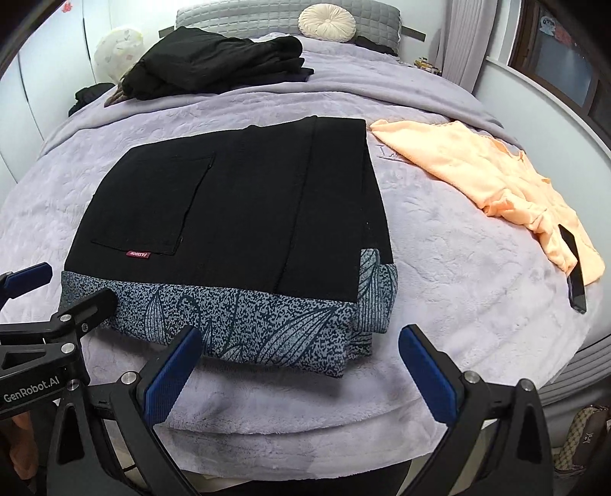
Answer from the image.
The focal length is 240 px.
Tell me: the spot at (x=432, y=400) or the spot at (x=274, y=451), which is nearer the camera?
the spot at (x=432, y=400)

If I'm looking through this camera, how far away is the spot at (x=161, y=427)? [centimetres]
12.8 centimetres

Determine the distance from the spot at (x=432, y=400) to the spot at (x=161, y=427). [centimetres]
18.8 centimetres

